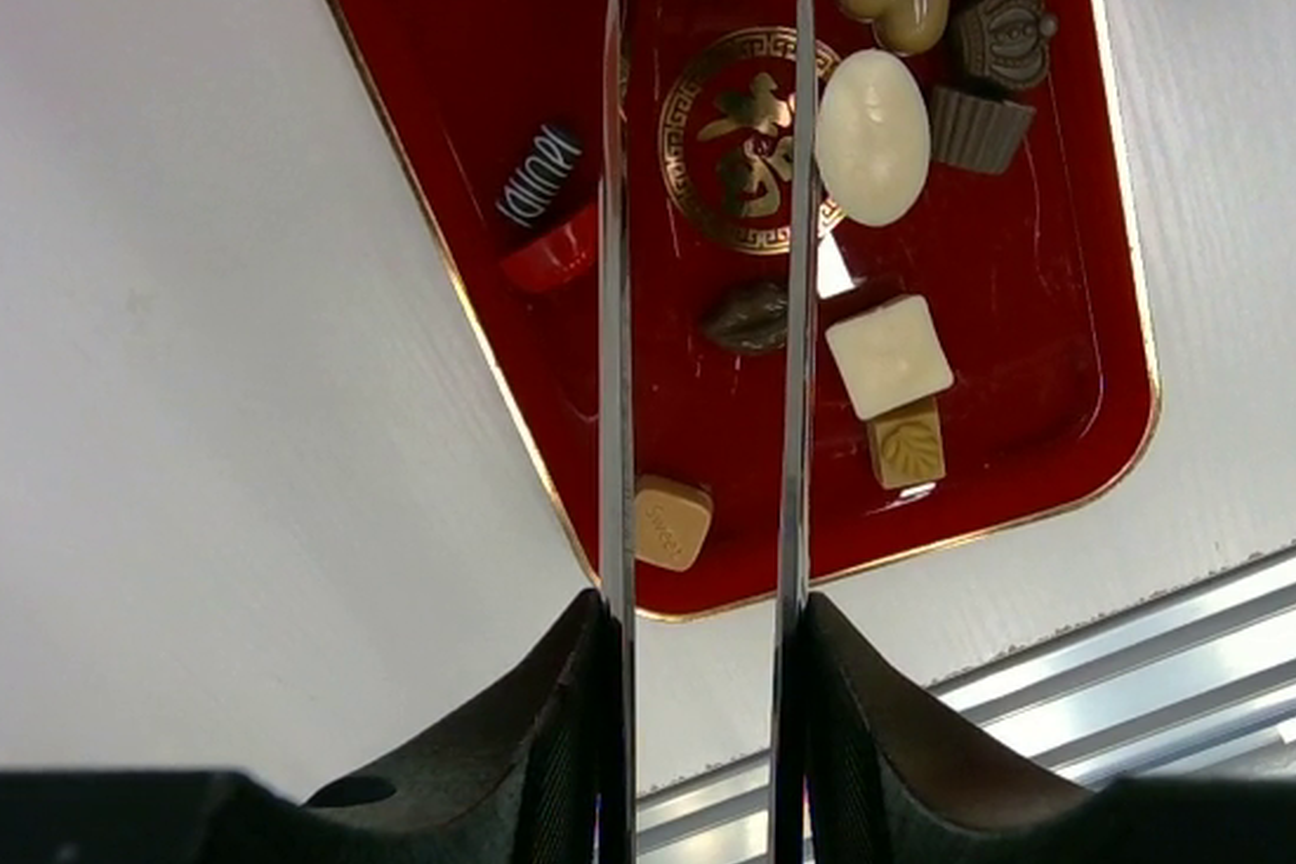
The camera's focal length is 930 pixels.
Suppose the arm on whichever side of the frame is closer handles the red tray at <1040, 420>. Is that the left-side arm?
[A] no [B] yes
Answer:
[A] no
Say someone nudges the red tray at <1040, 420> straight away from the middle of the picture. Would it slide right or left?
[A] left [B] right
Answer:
[B] right
